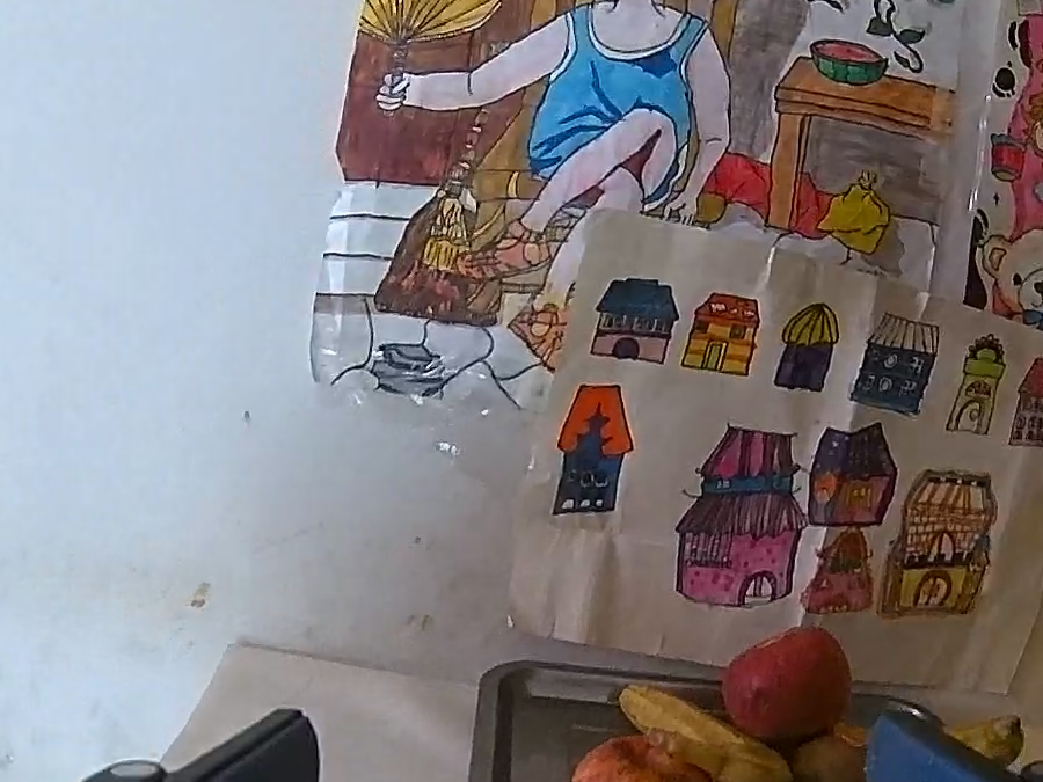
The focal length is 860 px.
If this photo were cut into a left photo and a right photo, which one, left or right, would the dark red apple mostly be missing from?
left
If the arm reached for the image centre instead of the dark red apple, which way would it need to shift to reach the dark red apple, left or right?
right
